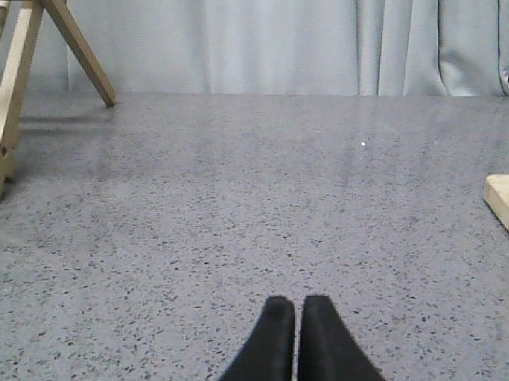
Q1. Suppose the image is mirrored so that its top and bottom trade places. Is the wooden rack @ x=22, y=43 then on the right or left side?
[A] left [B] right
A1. A

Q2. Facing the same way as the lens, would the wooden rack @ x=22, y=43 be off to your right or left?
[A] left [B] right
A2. A

